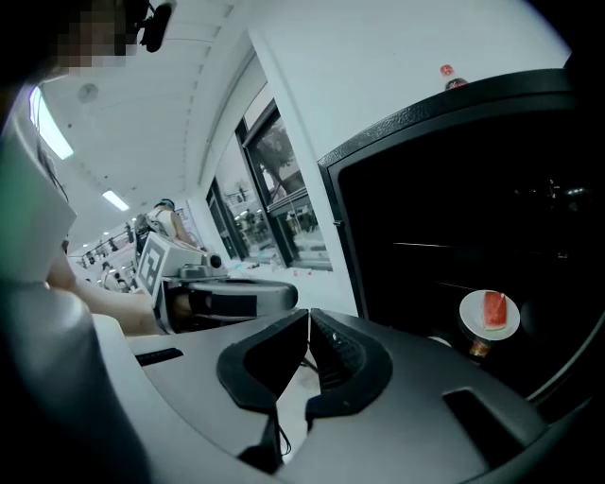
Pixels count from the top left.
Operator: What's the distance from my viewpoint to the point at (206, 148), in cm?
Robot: 183.7 cm.
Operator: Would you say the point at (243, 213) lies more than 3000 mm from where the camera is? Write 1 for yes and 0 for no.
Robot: 0
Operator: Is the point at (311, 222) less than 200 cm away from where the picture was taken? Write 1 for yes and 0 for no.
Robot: 1
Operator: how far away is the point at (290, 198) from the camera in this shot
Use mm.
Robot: 1179 mm.
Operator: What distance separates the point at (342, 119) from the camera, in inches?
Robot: 17.8 in.
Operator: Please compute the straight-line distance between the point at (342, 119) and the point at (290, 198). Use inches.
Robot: 31.1 in.
